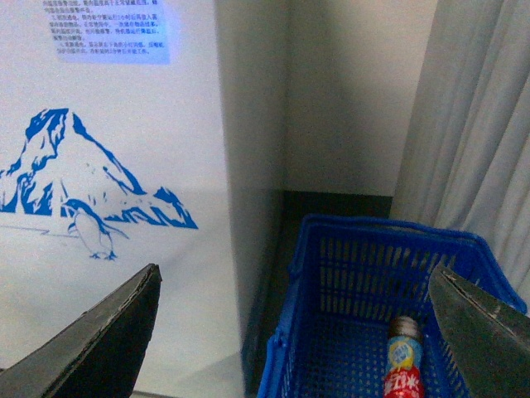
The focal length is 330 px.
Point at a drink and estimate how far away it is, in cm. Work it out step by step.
Pixel: (402, 356)
Edges: (387, 356), (421, 356)
Size in the image = 421 - 387 = 34 px
True size ~ 5.8 cm
Distance from the camera = focal length * true size / size in the image = 330 * 5.8 / 34 = 56.3 cm
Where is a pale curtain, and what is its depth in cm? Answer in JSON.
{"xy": [480, 125], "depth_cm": 48.0}
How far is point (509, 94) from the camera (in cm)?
42.4
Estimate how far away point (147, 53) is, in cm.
24.8
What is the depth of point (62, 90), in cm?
27.1
